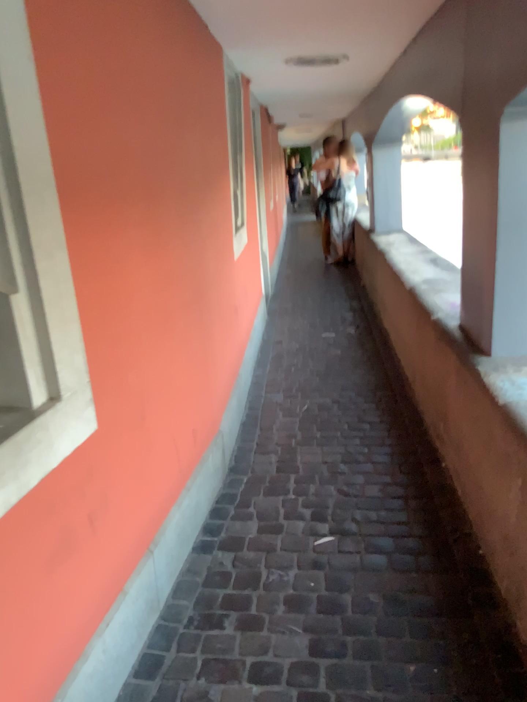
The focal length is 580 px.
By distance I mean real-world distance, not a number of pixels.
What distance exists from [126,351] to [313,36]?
204cm

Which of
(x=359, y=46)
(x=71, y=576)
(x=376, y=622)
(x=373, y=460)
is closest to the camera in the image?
(x=71, y=576)

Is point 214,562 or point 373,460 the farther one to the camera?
point 373,460

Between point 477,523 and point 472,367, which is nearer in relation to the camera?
point 477,523

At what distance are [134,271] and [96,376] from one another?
39cm

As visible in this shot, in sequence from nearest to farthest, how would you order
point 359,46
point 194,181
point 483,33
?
point 483,33 → point 194,181 → point 359,46

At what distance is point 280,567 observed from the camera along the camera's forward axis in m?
2.01

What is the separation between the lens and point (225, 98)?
328cm

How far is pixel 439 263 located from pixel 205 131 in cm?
217

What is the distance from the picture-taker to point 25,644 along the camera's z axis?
1208 millimetres

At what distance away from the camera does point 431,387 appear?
2760mm

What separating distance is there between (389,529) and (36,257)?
63.2 inches

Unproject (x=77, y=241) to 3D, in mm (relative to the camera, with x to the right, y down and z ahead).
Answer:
(-450, -247, 1396)

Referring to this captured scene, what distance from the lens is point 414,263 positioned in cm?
420

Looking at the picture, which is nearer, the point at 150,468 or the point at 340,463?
the point at 150,468

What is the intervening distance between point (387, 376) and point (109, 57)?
2726 millimetres

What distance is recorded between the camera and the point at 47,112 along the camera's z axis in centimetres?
125

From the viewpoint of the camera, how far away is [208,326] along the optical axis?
2531 mm

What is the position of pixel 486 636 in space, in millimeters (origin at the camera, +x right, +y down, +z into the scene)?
(646, 847, 1664)

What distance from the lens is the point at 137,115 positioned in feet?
5.59

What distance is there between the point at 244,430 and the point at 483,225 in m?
1.60

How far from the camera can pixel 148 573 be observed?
176 cm

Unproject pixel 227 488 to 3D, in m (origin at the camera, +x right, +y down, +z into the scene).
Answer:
(-0.15, 0.64, 2.53)
